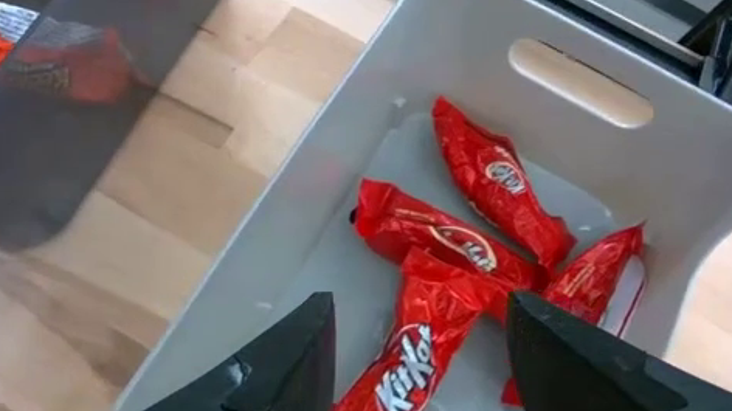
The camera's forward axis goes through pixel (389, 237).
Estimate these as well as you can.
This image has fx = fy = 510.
Tell me where the red candy wrapper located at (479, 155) is, measured from the fingertips: x, y, z in centimeters, camera axes x right, y down, z forward.
3.0, -5.1, 10.9

where's the red KitKat packet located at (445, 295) relative to the fingertips? xyz in centimeters, axes x right, y down, z forward
1.2, 0.6, 8.6

